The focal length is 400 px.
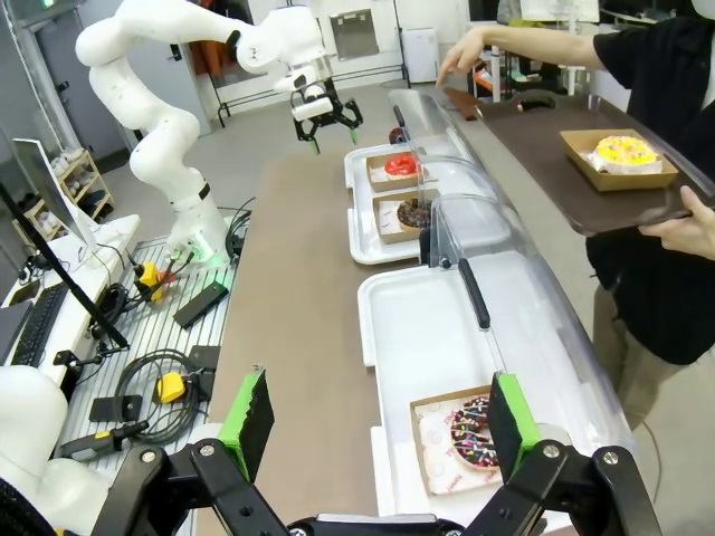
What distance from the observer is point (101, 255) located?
112.0cm

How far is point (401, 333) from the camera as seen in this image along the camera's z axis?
61.9 cm

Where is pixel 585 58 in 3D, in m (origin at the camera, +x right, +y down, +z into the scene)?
(0.426, -0.410, 0.595)

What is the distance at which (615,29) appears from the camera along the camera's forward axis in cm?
217.8

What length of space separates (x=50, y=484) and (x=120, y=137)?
14.908ft

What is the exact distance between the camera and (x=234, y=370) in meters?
0.633

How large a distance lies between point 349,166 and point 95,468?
3.039 feet

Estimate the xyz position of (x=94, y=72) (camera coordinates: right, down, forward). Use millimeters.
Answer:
(-613, -476, 706)

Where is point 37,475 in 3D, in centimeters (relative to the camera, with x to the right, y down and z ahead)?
(-40.1, 24.7, 34.2)

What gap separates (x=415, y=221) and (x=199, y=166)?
3.101m

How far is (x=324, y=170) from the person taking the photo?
104.9 centimetres

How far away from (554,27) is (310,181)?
283.9 cm

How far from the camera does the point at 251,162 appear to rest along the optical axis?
3.151 m

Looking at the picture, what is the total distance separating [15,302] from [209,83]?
3555mm

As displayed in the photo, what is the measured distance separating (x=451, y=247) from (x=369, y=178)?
0.370 metres

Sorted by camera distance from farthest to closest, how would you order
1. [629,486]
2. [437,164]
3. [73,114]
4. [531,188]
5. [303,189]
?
[73,114], [531,188], [303,189], [437,164], [629,486]

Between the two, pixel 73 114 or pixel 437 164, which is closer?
pixel 437 164

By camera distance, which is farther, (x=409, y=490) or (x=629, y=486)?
(x=409, y=490)

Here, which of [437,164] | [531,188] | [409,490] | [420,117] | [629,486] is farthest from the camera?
[531,188]

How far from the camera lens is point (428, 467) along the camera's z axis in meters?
0.457

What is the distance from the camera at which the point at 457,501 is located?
16.48 inches

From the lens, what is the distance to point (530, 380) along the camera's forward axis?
515 mm
